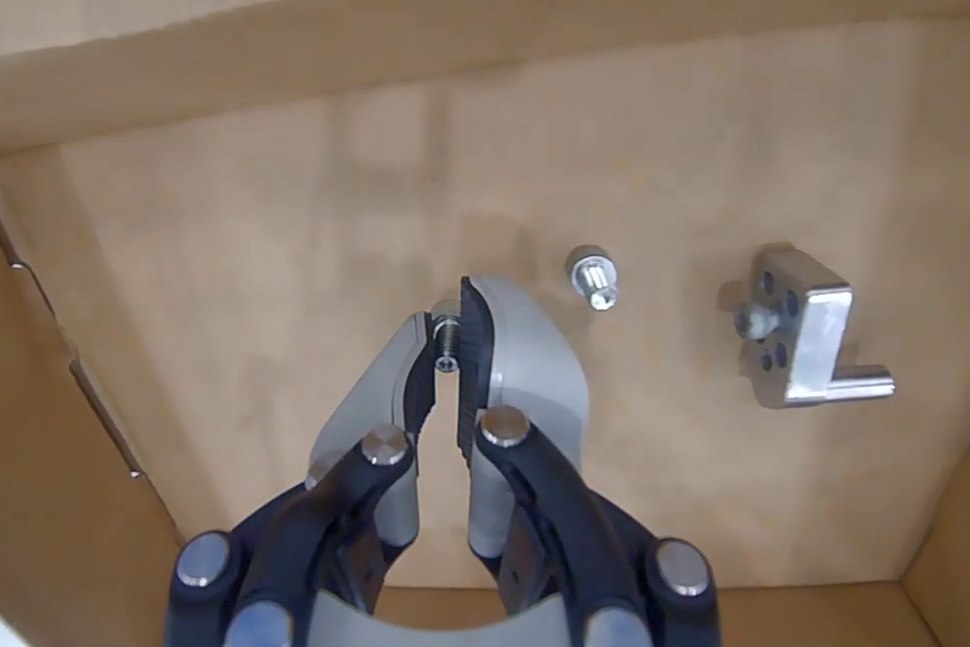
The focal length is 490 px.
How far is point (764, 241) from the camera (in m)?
0.127
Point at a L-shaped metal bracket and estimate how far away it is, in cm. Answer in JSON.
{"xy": [802, 340], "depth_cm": 11.6}
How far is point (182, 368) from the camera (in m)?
0.164
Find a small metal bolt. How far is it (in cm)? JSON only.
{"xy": [448, 343], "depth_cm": 12.3}
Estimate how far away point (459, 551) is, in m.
0.195
